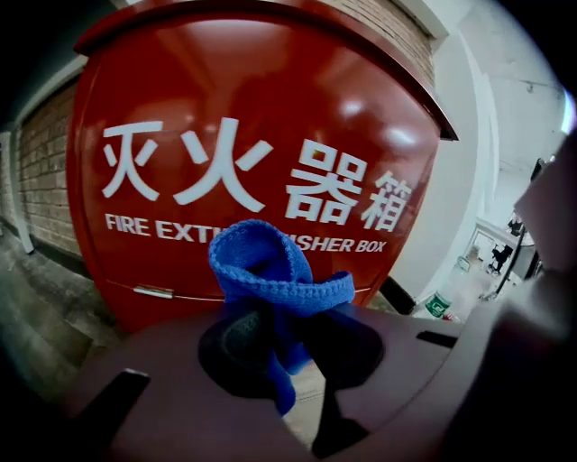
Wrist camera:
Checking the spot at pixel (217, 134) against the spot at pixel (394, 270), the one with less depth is the spot at pixel (217, 134).
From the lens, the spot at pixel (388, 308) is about 500 millimetres away.
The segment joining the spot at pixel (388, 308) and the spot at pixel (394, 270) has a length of 184 millimetres.
